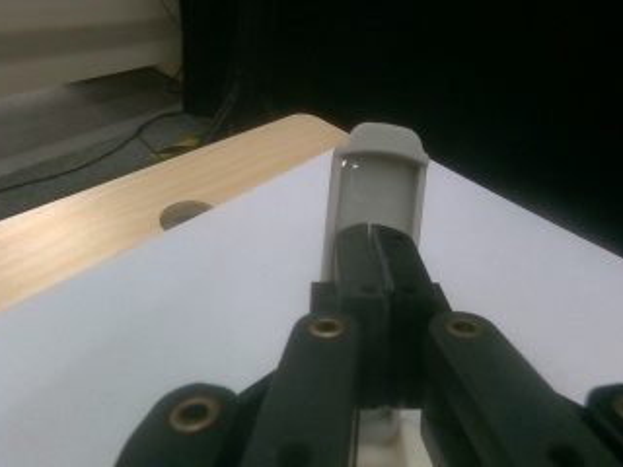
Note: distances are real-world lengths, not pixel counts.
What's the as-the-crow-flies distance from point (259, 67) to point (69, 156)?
0.77 m
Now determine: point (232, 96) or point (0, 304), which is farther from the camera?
Point (232, 96)
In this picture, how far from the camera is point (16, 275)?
0.30 m
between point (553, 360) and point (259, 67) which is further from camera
Point (259, 67)
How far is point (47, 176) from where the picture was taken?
1.40 m
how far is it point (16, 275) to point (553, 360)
0.38 m
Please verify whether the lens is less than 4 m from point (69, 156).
Yes
